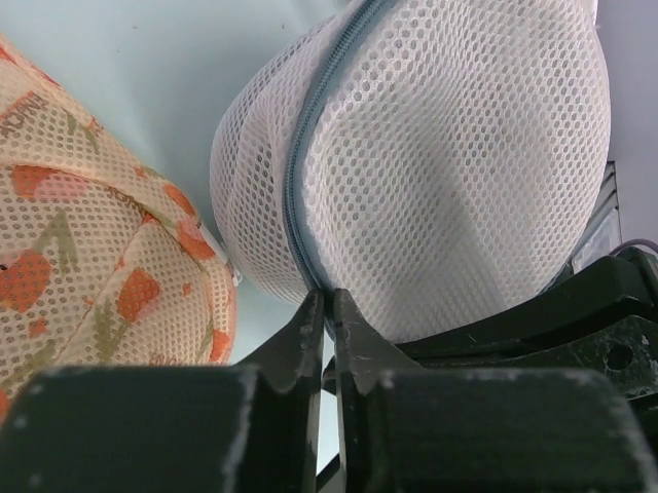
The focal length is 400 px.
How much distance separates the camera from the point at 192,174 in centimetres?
21.8

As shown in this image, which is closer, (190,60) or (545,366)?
(545,366)

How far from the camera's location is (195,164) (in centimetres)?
21.9

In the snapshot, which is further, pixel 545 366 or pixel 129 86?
pixel 129 86

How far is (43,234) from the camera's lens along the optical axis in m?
0.14

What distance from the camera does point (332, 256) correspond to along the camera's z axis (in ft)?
0.47

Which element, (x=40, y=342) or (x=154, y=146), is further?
(x=154, y=146)

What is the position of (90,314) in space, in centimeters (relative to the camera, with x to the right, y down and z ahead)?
(-9.1, 2.4, 14.9)

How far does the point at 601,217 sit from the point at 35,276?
27.32 inches

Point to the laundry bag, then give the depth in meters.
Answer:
(442, 175), 0.163 meters

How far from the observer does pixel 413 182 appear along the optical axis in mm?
158

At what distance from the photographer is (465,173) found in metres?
0.17

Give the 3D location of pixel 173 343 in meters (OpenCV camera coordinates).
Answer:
(-0.073, 0.043, 0.184)

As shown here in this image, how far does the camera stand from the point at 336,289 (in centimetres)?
14.5

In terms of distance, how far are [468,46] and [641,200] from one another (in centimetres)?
64.9

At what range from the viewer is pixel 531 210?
7.07 inches

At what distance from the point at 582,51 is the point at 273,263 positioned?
0.15m

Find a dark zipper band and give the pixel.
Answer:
[293,175]

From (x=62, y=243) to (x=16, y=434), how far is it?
0.14 m
